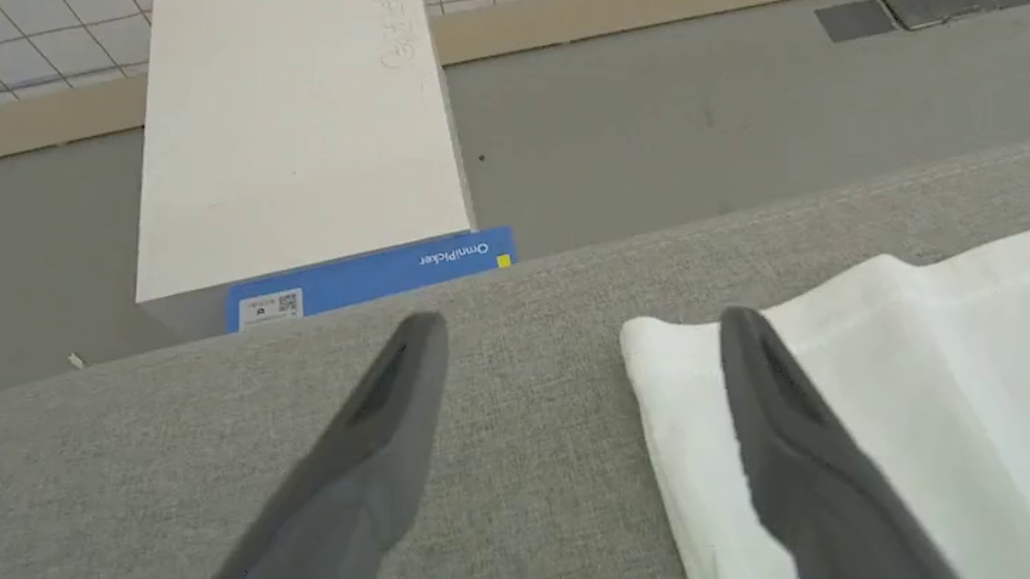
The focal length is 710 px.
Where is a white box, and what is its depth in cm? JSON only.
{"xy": [302, 173], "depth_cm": 50.4}
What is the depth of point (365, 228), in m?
0.482
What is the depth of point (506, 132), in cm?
70.4
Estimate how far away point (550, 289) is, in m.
0.217
